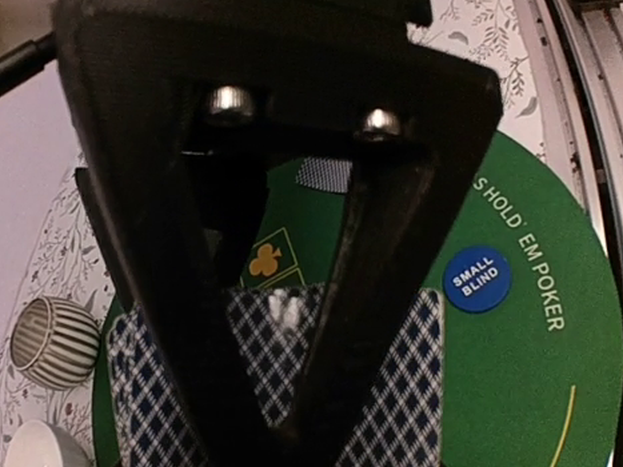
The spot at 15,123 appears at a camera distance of 610 millimeters.
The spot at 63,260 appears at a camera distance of 566 millimeters.
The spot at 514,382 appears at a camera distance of 258 millimeters.
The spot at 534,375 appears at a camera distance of 254 millimeters.
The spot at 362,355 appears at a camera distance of 66 millimeters.
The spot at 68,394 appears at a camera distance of 442 millimeters.
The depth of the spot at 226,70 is 47 millimeters.
